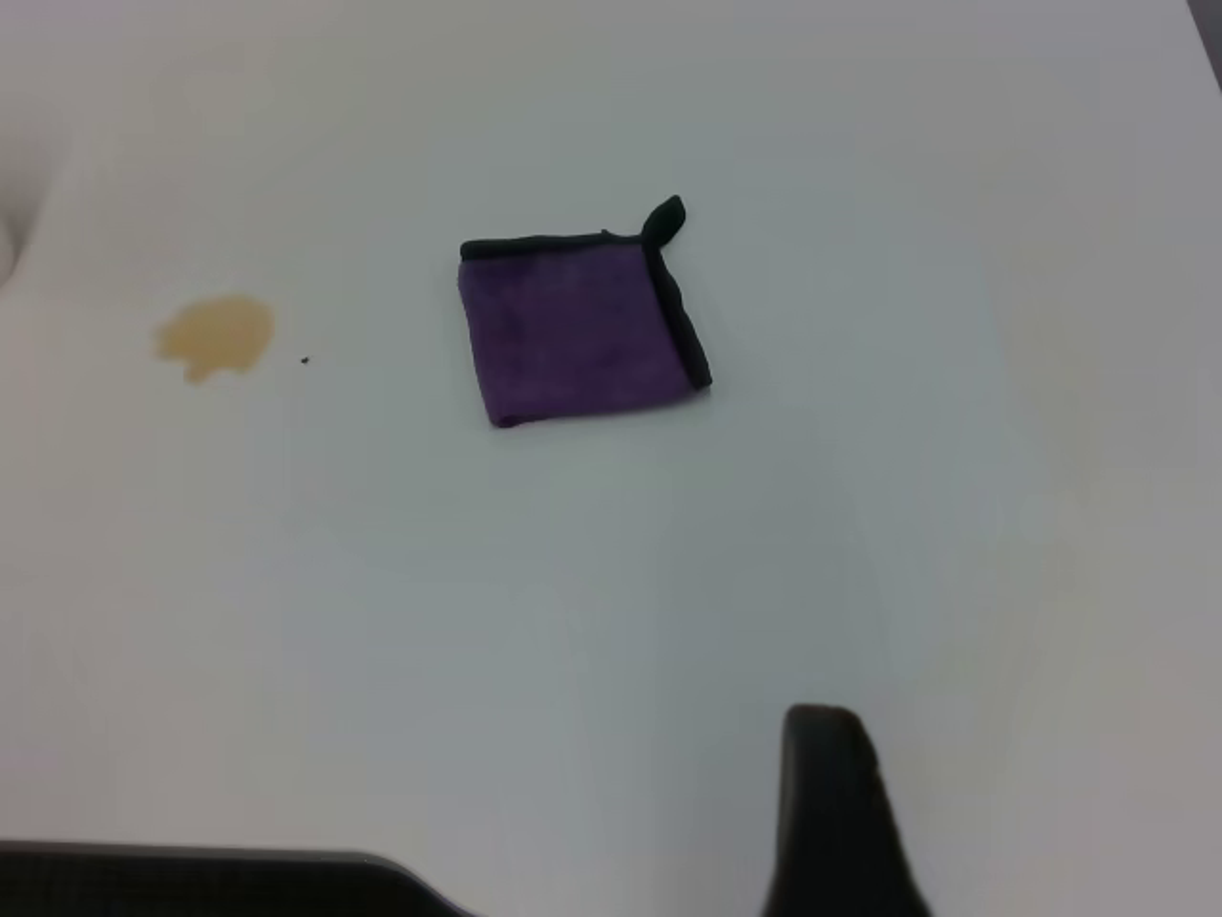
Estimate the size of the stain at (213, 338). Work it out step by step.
True span ≈ 5.9 cm
Edges: (157, 352), (274, 323)
Span in pixels = √((274 − 157)² + (352 − 323)²) = 121 px
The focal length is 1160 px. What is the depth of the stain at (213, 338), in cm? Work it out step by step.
Distance = focal length × true span ÷ span in pixels = 1160 × 5.9 ÷ 121 = 56.6 cm
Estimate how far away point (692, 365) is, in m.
0.576
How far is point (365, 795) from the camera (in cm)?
47.1
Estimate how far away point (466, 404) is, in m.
0.572
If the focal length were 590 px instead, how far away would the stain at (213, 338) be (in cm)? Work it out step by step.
Distance = focal length × true span ÷ span in pixels = 590 × 5.9 ÷ 121 = 28.8 cm
